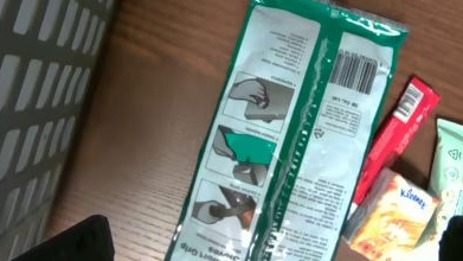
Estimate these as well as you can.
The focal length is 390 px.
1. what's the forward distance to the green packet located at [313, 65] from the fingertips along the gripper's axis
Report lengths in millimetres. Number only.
234
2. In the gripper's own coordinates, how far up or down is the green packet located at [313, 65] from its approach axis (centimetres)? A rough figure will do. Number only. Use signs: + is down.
5
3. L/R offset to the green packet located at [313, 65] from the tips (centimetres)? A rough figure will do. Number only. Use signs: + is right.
3
